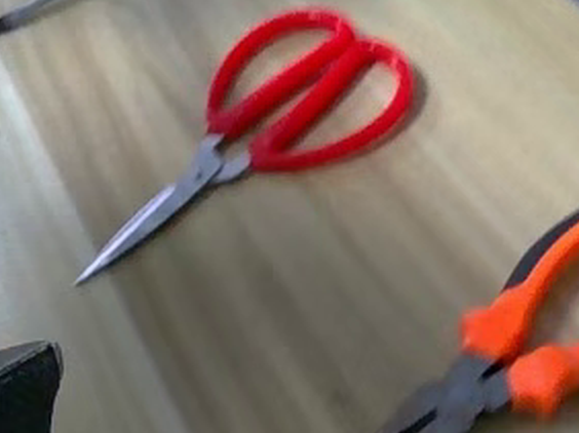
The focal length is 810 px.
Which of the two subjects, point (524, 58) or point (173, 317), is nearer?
point (173, 317)

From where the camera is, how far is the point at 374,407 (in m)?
0.27

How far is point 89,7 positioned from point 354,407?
0.26 m

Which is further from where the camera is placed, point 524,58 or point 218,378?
point 524,58

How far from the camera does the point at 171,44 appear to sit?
39.9 cm

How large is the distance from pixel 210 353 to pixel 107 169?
0.11 metres

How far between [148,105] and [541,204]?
0.18m

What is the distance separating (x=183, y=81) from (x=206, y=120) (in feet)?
0.11

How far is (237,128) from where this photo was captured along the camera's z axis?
14.00 inches

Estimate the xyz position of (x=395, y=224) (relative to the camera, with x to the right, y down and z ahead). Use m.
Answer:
(0.041, 0.004, 0.316)

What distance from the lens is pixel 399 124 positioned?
346 mm

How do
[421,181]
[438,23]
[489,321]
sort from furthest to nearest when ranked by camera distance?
[438,23]
[421,181]
[489,321]

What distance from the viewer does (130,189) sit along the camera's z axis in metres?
0.35

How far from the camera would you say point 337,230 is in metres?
0.32

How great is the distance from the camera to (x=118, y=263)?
0.33 m

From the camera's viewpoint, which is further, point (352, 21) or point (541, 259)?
point (352, 21)

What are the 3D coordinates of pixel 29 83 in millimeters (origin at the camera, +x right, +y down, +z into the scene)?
(-127, -64, 400)

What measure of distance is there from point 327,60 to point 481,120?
75mm

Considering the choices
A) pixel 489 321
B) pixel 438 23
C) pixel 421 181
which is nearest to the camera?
pixel 489 321

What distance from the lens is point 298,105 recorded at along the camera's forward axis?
0.35 m

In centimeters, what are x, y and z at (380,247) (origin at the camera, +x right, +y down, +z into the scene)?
(3.5, 1.2, 31.0)

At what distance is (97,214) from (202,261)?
0.183 feet

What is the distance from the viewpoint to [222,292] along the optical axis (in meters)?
0.31
